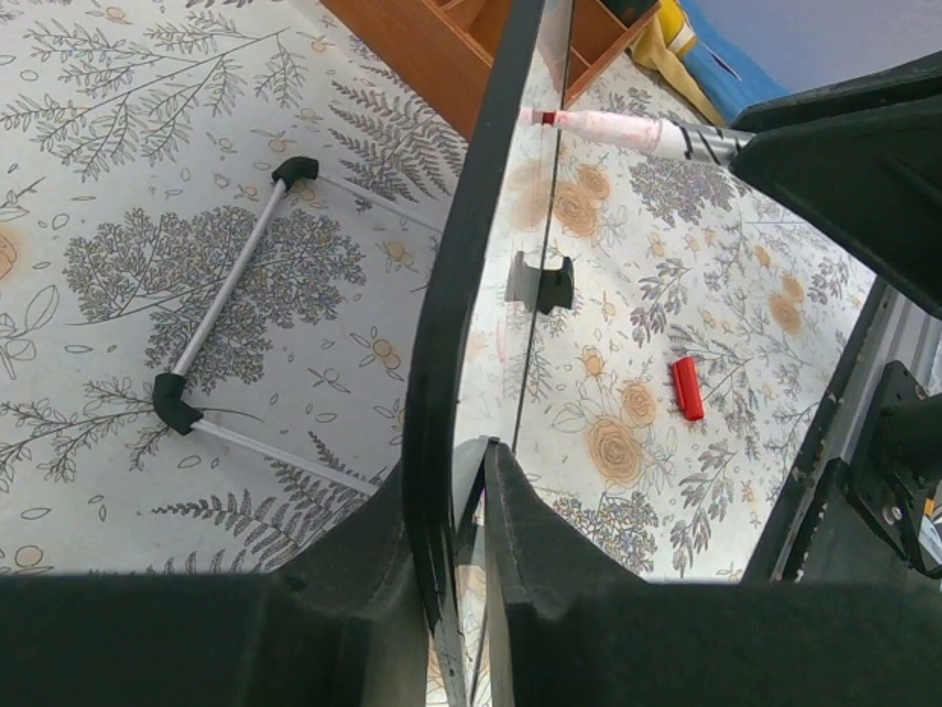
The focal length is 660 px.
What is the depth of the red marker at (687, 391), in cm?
42.2
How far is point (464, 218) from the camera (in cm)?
8.5
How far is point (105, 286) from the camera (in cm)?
25.7
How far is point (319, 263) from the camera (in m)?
0.314
